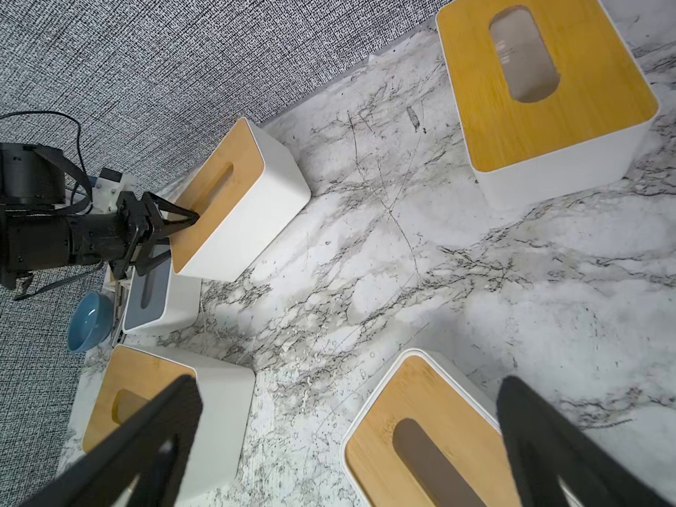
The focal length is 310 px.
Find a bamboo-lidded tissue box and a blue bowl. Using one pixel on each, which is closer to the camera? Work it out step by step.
Bamboo-lidded tissue box: pixel (557, 104), depth ≈ 25.3 cm
Blue bowl: pixel (90, 326), depth ≈ 68.9 cm
Depths: 25.3 < 68.9
Answer: bamboo-lidded tissue box
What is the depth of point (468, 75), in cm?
30.6
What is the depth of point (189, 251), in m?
0.443
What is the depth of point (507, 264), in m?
0.322
